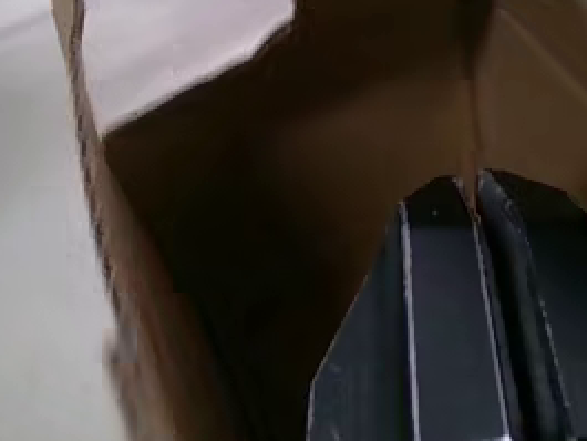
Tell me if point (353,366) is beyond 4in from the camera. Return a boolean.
False
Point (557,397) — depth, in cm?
6.0cm
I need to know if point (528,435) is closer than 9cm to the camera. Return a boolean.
True
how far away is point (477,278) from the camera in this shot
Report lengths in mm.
70mm
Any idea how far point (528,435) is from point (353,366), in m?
0.014m
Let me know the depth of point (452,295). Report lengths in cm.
6.8cm
